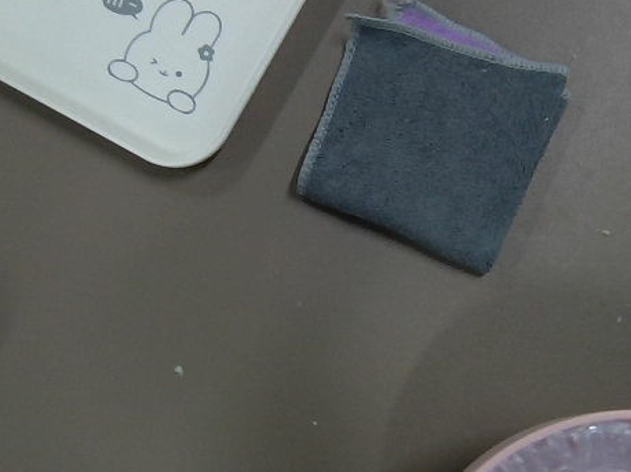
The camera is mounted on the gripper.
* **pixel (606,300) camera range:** 36.2 cm.
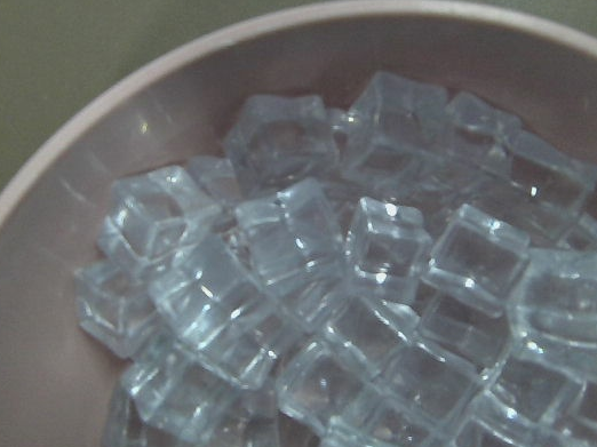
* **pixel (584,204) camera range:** 15.0 cm.
